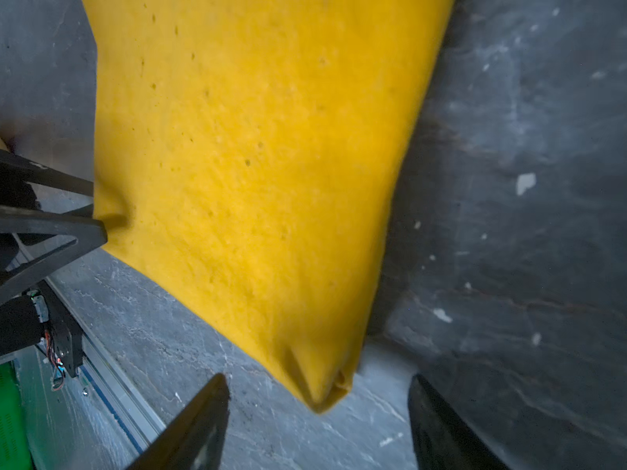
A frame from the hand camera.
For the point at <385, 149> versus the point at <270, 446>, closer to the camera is the point at <385, 149>.
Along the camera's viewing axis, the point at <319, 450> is 137 mm out.
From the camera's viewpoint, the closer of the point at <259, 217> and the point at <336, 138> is the point at <336, 138>.
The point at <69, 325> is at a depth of 329 mm.
